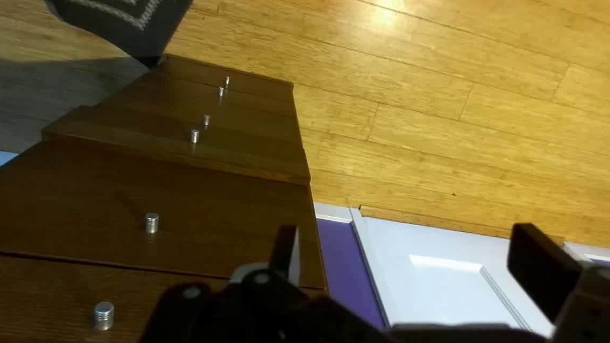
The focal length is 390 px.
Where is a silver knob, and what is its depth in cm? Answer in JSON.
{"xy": [105, 307], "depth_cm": 28.1}
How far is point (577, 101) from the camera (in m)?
1.45
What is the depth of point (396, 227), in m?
1.50
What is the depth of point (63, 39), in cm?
113.9
